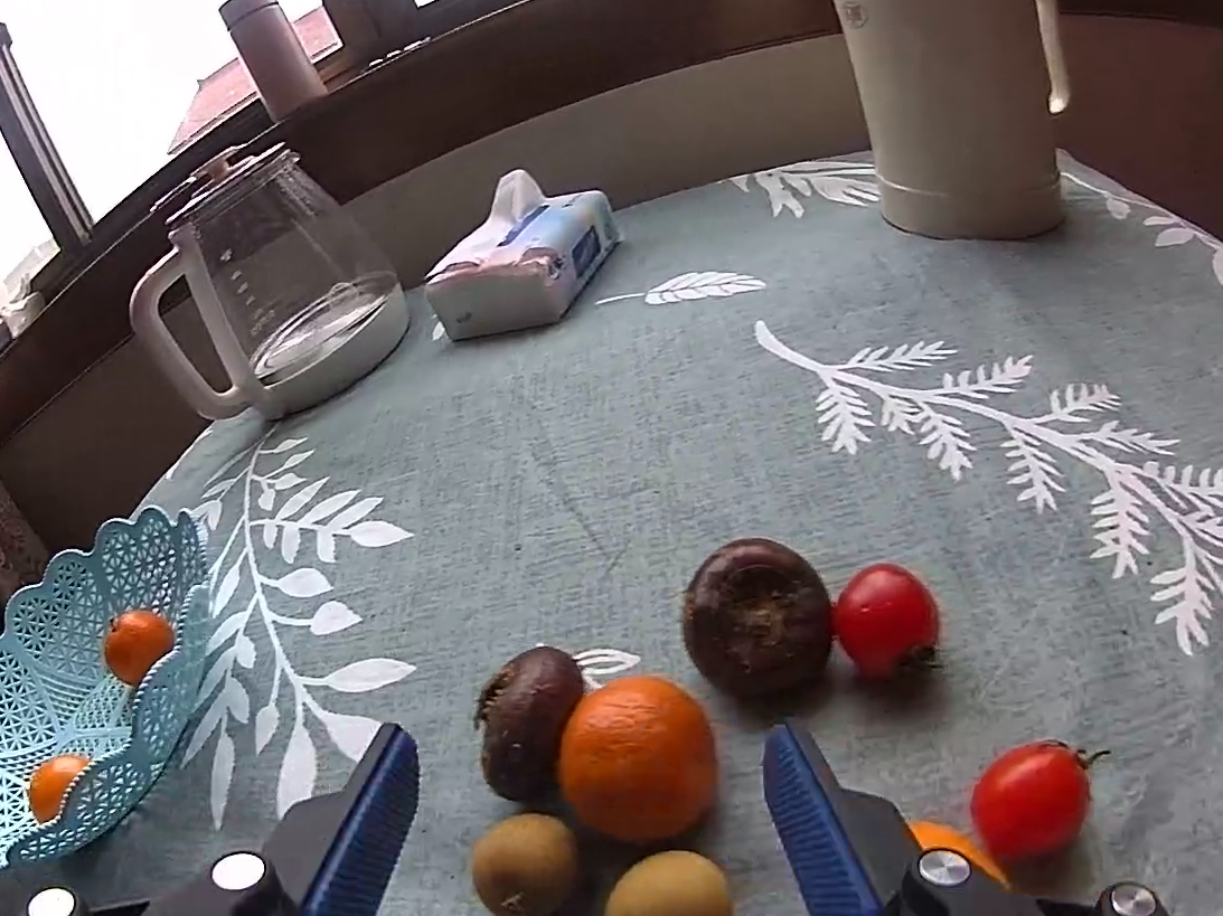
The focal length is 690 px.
Someone behind the camera is looking at the orange seen at column 638, row 748. Which way should they turn their head to see the cherry tomato seen at column 886, row 617, left or right?
=> Right.
If a scanner read the photo column by column starting from the left, which would it reach first: the cherry tomato seen at column 886, row 617 or the orange seen at column 638, row 748?
=> The orange.
